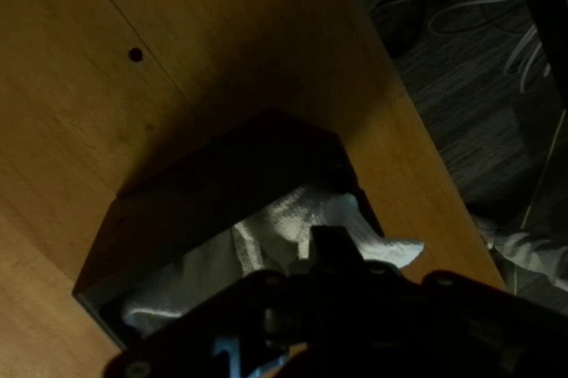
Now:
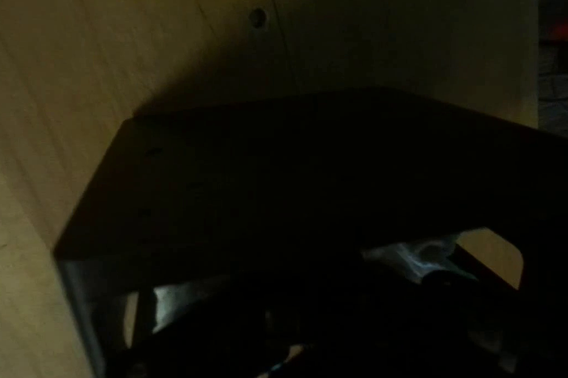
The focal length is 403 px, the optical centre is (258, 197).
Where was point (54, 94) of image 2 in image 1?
[16, 148]
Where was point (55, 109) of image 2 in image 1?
[20, 159]
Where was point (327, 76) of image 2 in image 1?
[203, 79]
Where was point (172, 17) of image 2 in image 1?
[76, 74]
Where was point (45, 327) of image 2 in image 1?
[65, 318]
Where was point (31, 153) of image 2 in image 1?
[15, 193]
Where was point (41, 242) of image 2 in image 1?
[41, 254]
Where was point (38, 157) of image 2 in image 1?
[20, 194]
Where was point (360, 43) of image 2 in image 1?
[218, 47]
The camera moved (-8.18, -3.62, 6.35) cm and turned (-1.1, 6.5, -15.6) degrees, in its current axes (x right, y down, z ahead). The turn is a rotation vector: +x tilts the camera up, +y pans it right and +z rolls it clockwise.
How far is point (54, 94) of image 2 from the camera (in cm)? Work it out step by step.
Match in image 1: (16, 148)
Lens distortion: small
Corrected for the turn = (16, 148) rotated by (1.1, -6.5, 15.6) degrees = (-26, 61)
Shift in x = -26 - 54 = -80 px
Pixels from centre = -26 - 258 = -284 px
Depth = (focal length · move right - pixels from centre · move ahead) / shift = (403 · (-8.18) - (-284) · 6.35) / (-80) = (-3296.54 - (-1803.4)) / (-80) = -1493.14 / (-80) = 18.7 cm
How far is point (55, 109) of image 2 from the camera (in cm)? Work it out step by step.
Match in image 1: (20, 159)
Lens distortion: small
Corrected for the turn = (20, 159) rotated by (1.1, -6.5, 15.6) degrees = (-25, 74)
Shift in x = -25 - 55 = -80 px
Pixels from centre = -25 - 258 = -283 px
Depth = (focal length · move right - pixels from centre · move ahead) / shift = (403 · (-8.18) - (-283) · 6.35) / (-80) = (-3296.54 - (-1797.05)) / (-80) = -1499.49 / (-80) = 18.7 cm
